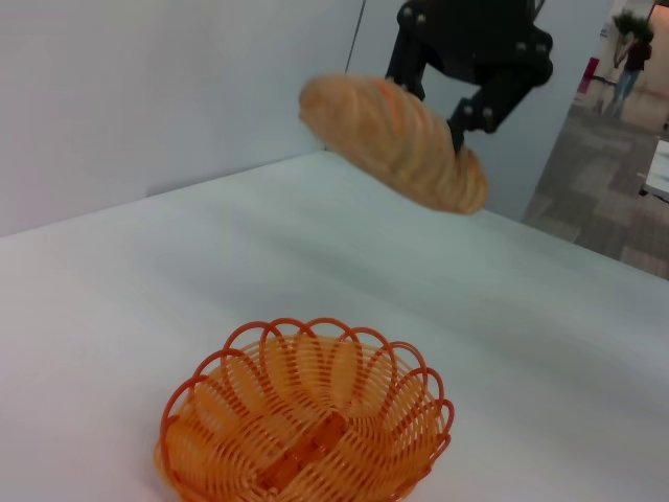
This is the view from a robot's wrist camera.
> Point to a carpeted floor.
[612, 200]
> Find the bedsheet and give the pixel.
not in frame
